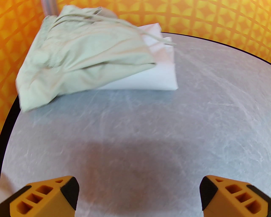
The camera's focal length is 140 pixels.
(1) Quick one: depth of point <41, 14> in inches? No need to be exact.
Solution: about 10 inches
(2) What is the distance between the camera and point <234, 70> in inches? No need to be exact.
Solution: about 11 inches
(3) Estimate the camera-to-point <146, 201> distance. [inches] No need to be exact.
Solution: about 6 inches
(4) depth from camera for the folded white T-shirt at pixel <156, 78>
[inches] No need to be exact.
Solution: about 8 inches
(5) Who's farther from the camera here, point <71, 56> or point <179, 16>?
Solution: point <179, 16>
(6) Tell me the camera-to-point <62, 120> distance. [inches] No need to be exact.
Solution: about 8 inches
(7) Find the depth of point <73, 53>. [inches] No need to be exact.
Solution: about 7 inches
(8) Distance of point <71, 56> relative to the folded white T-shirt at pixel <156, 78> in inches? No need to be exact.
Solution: about 5 inches
